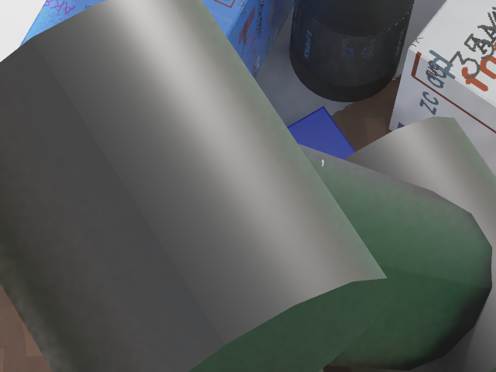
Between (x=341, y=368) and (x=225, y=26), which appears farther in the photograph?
(x=225, y=26)

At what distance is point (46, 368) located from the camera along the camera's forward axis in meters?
0.753

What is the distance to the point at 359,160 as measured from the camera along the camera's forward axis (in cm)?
58.3

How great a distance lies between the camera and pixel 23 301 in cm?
41.0

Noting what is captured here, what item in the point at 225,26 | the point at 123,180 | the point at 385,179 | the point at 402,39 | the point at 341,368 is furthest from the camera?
the point at 402,39

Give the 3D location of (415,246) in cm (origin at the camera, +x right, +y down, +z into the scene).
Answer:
(4.1, 1.5, 50.6)

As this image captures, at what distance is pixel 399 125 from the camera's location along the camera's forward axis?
30.77 inches

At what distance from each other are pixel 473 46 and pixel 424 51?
1.8cm

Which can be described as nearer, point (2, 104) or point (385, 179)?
point (2, 104)

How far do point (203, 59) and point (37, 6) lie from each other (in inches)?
15.95

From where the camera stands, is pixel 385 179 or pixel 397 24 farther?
pixel 397 24

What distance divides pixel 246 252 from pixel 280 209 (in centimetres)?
1.3

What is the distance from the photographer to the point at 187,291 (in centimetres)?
38.5

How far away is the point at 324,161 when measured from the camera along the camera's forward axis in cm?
47.1

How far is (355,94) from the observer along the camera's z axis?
2.586 ft

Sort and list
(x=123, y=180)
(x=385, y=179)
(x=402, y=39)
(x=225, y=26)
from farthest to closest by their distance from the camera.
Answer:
(x=402, y=39), (x=225, y=26), (x=385, y=179), (x=123, y=180)

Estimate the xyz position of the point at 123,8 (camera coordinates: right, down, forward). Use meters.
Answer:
(-0.025, -0.035, 0.408)

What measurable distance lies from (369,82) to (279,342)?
15.24 inches

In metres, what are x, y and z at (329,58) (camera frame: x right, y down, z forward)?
(0.030, -0.047, 0.762)

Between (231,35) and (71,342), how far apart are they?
0.320 m

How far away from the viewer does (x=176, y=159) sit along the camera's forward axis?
0.395m

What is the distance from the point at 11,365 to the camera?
2.471 ft
